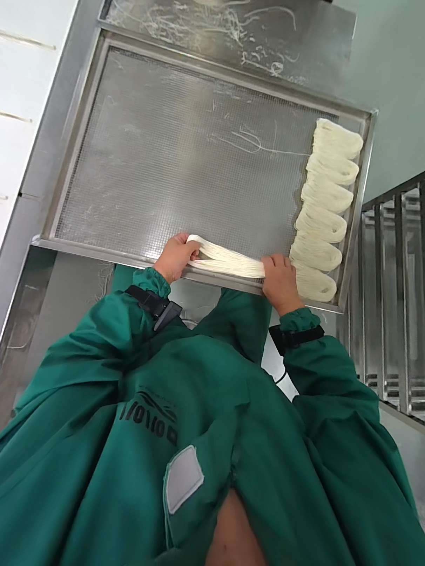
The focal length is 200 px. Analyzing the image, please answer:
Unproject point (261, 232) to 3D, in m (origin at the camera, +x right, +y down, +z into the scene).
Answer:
(0.134, -0.139, 0.555)

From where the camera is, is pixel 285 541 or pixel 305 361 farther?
pixel 305 361

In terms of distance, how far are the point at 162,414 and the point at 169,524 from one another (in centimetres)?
9.5

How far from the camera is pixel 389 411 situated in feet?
2.64

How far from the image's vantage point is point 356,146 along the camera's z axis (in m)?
0.57

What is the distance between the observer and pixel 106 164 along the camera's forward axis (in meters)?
0.53

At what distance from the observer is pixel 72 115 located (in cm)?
51.3

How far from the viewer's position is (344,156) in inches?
22.77

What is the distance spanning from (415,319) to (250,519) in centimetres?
87.9

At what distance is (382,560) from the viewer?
0.15 meters

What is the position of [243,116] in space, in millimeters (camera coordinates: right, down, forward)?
(86, -464, 565)

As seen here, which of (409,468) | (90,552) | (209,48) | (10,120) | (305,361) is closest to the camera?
(90,552)

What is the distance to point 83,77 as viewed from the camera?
1.702 feet

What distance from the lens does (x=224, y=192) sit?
55.4 centimetres

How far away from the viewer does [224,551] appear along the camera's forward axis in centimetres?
14.7

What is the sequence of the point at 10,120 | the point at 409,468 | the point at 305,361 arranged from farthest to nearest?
the point at 409,468
the point at 10,120
the point at 305,361

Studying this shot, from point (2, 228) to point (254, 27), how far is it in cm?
87.1

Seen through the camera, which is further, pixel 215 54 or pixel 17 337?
pixel 215 54

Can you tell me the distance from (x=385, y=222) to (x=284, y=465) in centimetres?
99.6

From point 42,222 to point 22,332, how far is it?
0.945 feet

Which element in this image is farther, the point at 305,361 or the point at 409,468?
the point at 409,468

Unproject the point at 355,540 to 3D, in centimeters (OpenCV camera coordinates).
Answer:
(11.7, 21.1, 16.6)

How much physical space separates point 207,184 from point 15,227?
48.0 cm
